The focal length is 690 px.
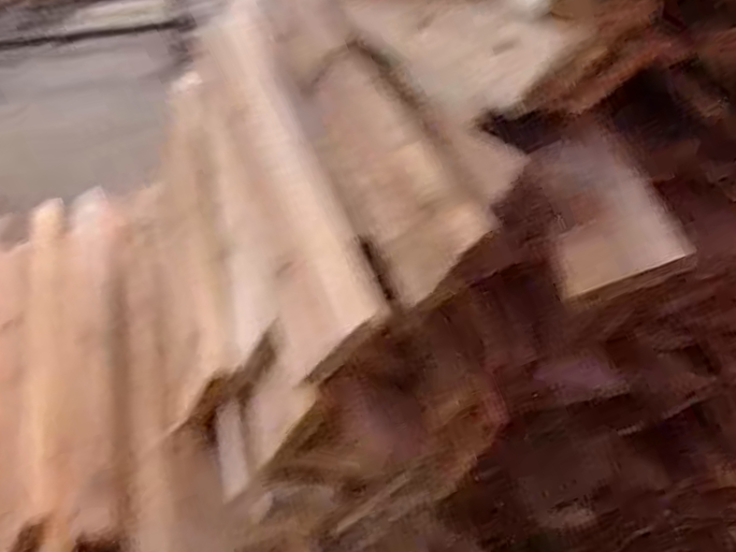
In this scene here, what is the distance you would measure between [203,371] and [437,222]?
258 mm

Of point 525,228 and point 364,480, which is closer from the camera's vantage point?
point 525,228

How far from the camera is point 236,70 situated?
2.590 feet

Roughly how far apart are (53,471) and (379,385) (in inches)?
12.20

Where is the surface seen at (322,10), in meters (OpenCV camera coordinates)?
(-0.046, -0.282, 0.750)

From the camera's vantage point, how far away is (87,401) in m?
0.737

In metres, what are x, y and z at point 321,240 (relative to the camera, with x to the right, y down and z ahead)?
(-0.036, -0.029, 0.563)

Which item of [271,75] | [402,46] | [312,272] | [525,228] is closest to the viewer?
[525,228]

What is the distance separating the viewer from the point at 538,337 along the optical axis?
0.670 m

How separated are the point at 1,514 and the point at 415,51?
612 mm

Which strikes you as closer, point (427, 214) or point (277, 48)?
point (427, 214)

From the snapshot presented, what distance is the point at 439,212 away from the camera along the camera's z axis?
1.697ft

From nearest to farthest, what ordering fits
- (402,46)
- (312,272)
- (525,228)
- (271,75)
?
1. (525,228)
2. (312,272)
3. (402,46)
4. (271,75)

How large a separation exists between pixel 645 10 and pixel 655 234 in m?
0.155

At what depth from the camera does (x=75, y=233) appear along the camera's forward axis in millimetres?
937

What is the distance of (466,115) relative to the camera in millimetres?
543

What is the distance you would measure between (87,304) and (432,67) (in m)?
0.506

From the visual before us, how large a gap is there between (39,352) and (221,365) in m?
0.298

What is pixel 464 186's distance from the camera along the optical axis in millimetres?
516

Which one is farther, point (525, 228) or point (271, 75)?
point (271, 75)

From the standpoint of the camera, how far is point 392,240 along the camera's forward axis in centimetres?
53.5

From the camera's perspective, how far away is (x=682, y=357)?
690 mm

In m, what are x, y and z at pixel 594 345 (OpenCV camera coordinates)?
(0.226, 0.069, 0.668)
